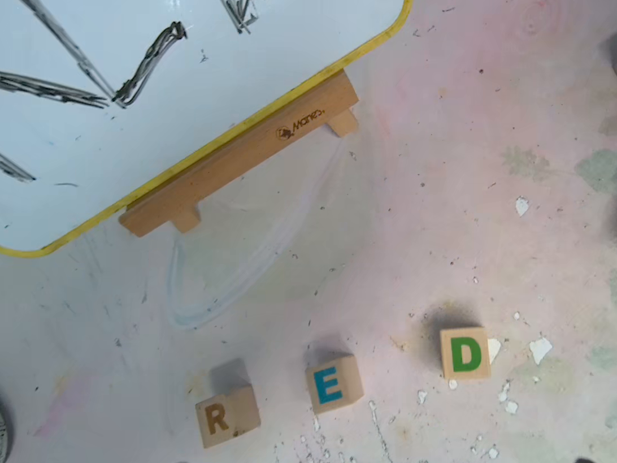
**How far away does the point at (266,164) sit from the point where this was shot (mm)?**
333 mm

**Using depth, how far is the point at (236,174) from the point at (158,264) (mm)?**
119 mm

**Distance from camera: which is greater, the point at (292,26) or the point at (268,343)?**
The point at (268,343)

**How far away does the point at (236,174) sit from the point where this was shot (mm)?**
289 mm

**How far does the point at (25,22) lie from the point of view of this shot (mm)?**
235 mm

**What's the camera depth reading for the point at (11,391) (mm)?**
391 mm

